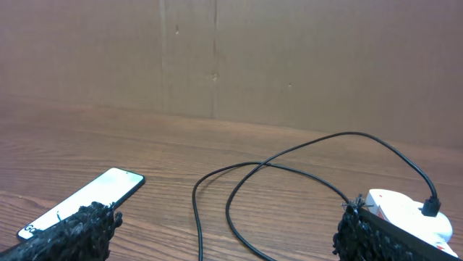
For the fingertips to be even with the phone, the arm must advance 227 mm.
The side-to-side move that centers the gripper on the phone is 186 mm to the left.
